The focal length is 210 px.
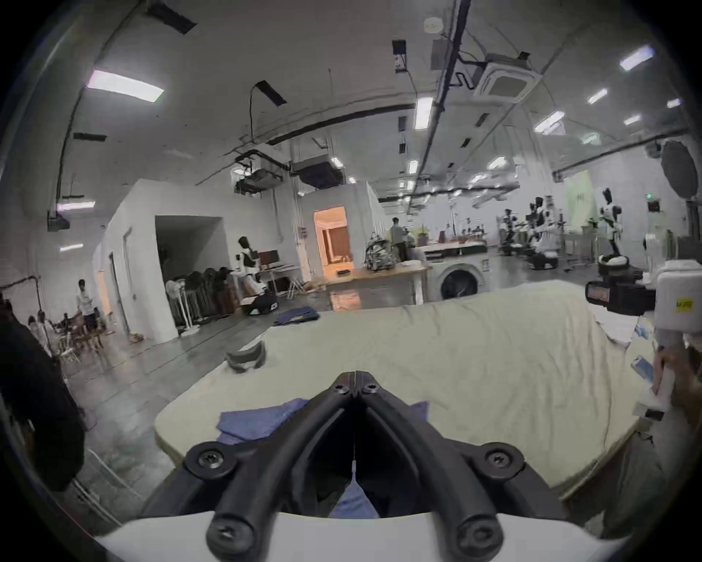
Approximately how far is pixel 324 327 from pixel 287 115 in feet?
21.21

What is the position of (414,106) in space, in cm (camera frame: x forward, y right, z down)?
(308.6, 125.6, -352.5)

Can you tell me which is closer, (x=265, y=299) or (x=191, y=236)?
(x=265, y=299)

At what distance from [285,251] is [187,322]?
376.1 cm

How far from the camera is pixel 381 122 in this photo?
5765 millimetres

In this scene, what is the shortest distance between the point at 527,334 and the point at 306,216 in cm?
698.4

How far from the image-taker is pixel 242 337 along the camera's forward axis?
2.73 meters

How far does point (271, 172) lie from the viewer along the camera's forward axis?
5.24 meters

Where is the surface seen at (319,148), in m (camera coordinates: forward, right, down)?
(7.171, -1.281, -5.307)

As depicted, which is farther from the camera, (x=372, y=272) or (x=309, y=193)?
(x=309, y=193)

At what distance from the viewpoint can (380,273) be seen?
161.1 centimetres

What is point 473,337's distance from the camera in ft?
2.25

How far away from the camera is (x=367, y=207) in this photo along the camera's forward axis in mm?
6420

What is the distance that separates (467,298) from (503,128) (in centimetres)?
764.7

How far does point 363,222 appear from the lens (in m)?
6.50

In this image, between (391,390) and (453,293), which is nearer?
(391,390)

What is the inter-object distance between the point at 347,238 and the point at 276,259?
253.0cm

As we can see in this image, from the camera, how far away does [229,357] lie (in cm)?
65.0

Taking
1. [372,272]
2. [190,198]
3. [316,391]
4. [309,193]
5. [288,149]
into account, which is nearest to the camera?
[316,391]

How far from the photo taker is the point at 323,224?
7172 millimetres

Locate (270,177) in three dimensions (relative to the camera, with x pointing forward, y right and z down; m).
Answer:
(5.196, -2.330, -2.977)

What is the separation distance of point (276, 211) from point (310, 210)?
3.869 ft

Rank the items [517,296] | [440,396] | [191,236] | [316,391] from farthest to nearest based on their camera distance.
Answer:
[191,236] > [517,296] > [316,391] > [440,396]
